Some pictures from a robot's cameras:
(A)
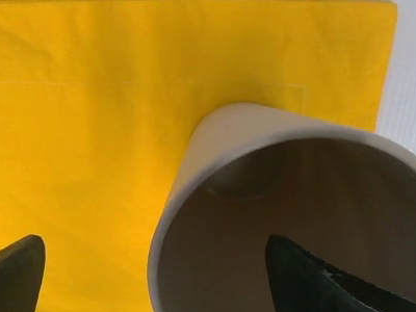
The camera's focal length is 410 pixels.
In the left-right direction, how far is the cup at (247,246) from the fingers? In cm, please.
Right by 4.5 centimeters
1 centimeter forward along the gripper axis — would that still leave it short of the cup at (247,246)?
Yes
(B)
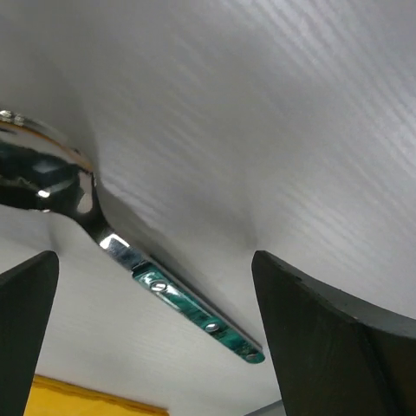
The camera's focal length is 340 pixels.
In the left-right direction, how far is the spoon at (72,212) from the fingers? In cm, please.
Left by 2.8 centimeters
